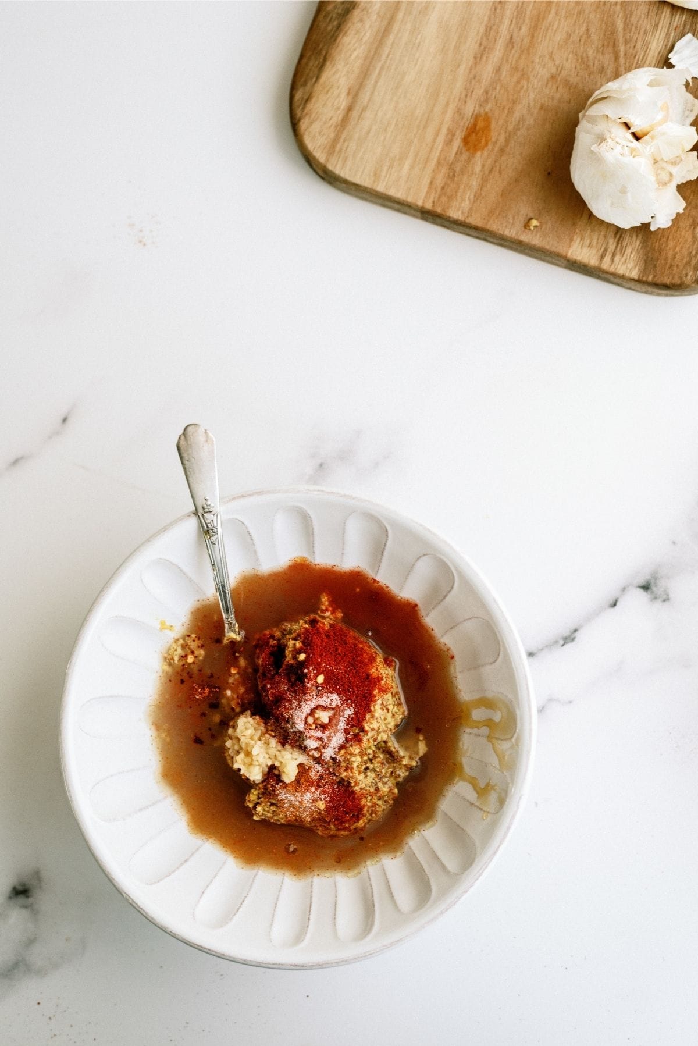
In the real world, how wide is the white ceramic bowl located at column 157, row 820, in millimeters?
Just about 212 millimeters.
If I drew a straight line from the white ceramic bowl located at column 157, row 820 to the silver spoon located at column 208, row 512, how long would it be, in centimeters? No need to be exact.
Estimated: 15 centimeters.
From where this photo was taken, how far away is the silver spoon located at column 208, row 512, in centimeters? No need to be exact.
Approximately 48 centimeters.
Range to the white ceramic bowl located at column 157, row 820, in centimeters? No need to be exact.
It's 51 centimeters away.
